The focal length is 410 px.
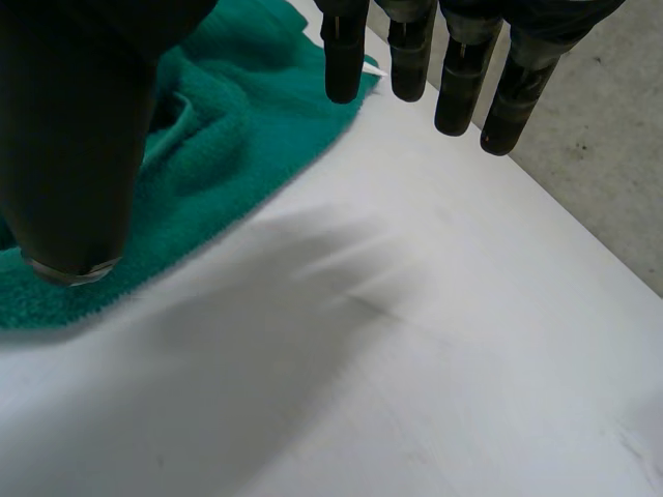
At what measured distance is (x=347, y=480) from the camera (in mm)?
166

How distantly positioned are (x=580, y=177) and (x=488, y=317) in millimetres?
418

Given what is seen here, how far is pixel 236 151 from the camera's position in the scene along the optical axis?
264 mm

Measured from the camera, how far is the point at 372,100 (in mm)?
469

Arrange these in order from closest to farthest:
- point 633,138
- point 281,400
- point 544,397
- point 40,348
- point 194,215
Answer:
point 40,348, point 281,400, point 194,215, point 544,397, point 633,138

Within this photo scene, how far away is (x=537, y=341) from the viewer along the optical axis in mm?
309

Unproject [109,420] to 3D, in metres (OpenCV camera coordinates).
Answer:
(-0.075, 0.060, 0.139)

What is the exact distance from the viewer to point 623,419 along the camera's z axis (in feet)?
0.976

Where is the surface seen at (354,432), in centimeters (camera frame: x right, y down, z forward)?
(1.2, 8.4, 18.3)

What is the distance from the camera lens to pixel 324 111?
373 mm

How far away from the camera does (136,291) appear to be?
0.174 meters

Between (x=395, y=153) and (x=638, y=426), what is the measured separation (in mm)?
298

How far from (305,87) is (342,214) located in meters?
0.158

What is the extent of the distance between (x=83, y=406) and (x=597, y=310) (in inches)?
17.72

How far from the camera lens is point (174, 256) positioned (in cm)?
19.4

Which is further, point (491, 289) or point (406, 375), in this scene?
point (491, 289)

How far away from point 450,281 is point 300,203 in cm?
12.5

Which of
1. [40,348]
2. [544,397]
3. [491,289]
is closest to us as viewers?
[40,348]

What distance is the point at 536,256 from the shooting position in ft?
1.379

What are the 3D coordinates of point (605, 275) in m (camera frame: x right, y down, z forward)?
(0.344, 0.038, 0.501)

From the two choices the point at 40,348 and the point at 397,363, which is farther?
the point at 397,363

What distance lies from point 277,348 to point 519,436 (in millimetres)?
154

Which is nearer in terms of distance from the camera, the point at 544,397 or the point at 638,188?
the point at 544,397
